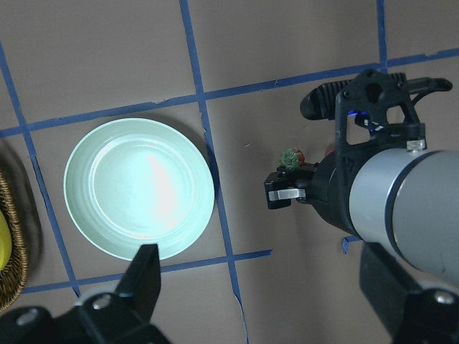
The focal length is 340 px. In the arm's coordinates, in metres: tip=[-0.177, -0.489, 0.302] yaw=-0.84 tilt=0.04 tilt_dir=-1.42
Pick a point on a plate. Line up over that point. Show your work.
Plate: at (138, 188)
Spot straight below the gripper: (242, 149)
Gap right in the picture ≈ -0.142 m
Gap up in the picture ≈ -0.052 m
Picture right, in the arm's axes = (cos(yaw), sin(yaw)) = (cos(-0.84), sin(-0.84)) = (0.667, -0.745)
Picture up, in the arm's axes = (-sin(yaw), cos(yaw)) = (0.745, 0.667)
Move = gap right * picture right + gap up * picture up = -0.142 * (0.667, -0.745) + (-0.052) * (0.745, 0.667) = (-0.133, 0.071) m
New position = tip + move = (-0.177, -0.489) + (-0.133, 0.071) = (-0.310, -0.418) m
Distance to move = sqrt((-0.133)^2 + 0.071^2) = 0.151 m
Lined up before moving (within 0.02 m)? 0.151 >= 0.02, so no
